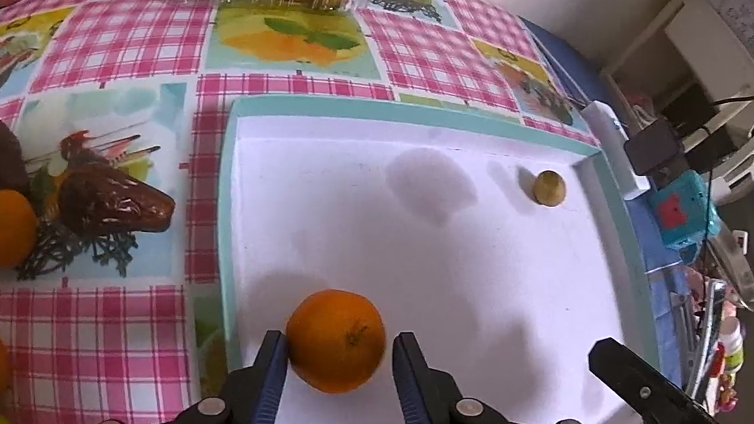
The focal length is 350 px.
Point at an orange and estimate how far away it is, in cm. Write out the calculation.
Pixel: (335, 334)
Edge pixels: (328, 289), (344, 392)
Apparent size = √((344 - 328)² + (392 - 289)²) = 104 px
Actual size ≈ 3.8 cm
Distance = focal length × actual size / apparent size = 350 × 3.8 / 104 = 12.8 cm
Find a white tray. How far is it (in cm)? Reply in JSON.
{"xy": [401, 205], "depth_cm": 18.3}
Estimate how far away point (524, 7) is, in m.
0.37
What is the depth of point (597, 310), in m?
0.21
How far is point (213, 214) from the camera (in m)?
0.16
